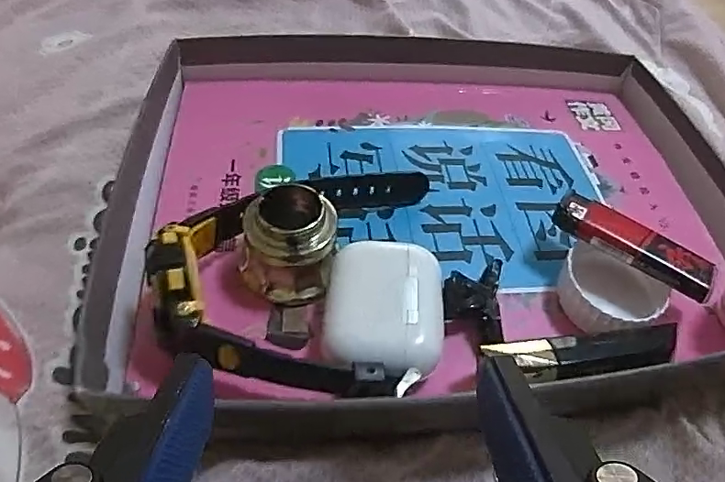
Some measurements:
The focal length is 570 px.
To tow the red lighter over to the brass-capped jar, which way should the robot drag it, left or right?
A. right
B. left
B. left
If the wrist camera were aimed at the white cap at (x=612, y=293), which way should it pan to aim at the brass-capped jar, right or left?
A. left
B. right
A. left
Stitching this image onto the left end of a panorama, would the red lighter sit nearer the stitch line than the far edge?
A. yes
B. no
A. yes
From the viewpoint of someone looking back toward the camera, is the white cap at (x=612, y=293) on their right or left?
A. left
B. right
A. left
